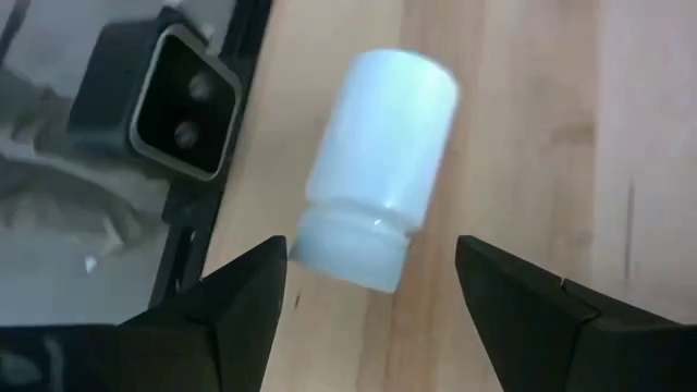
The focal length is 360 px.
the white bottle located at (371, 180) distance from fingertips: 0.027m
